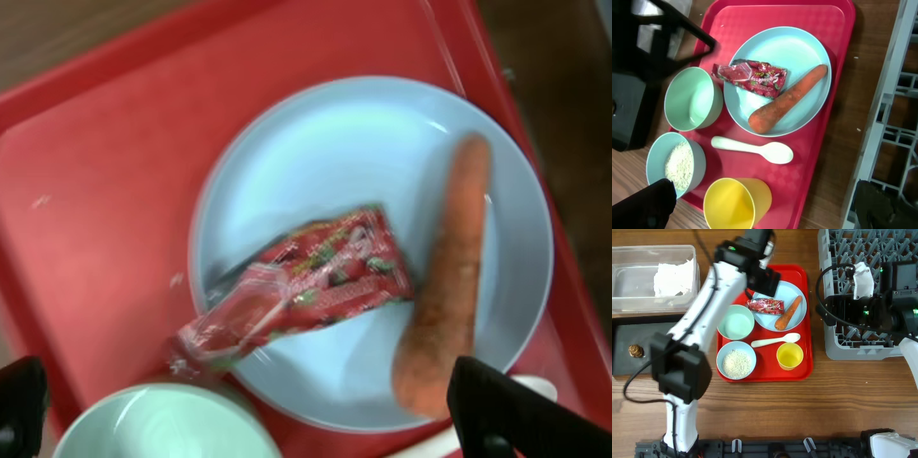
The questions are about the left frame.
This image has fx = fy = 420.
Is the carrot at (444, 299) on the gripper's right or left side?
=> right
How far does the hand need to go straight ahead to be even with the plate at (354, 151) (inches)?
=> 6.1
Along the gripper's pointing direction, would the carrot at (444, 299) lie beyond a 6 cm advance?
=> Yep.
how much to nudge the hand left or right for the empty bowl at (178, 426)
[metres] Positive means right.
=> -0.043
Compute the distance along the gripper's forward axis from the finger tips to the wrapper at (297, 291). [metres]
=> 0.112
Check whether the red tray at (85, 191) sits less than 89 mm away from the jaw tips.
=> Nope.
